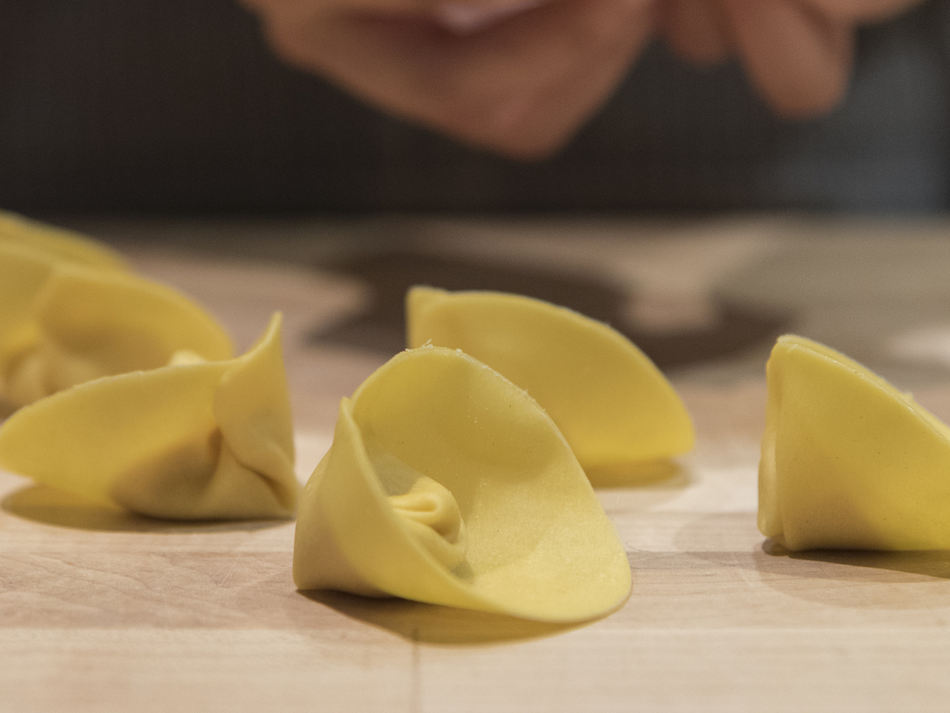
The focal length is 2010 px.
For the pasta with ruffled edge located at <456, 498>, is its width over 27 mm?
Yes.
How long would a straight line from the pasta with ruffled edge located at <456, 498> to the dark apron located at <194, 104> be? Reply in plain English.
As the crow flies, the pasta with ruffled edge located at <456, 498> to the dark apron located at <194, 104> is 268 mm.
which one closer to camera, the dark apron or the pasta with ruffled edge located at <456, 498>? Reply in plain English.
From the camera's viewpoint, the closer of the dark apron and the pasta with ruffled edge located at <456, 498> is the pasta with ruffled edge.
